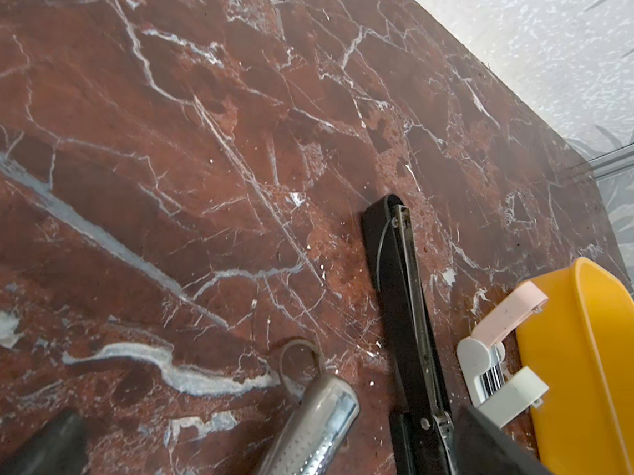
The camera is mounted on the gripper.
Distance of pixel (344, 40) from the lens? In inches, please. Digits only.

14.4

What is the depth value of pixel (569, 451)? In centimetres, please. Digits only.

34.2

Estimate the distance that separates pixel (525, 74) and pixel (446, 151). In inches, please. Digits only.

13.9

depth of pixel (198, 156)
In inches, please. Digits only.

8.5

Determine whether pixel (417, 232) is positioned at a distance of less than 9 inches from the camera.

no

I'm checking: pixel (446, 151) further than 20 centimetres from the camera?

yes

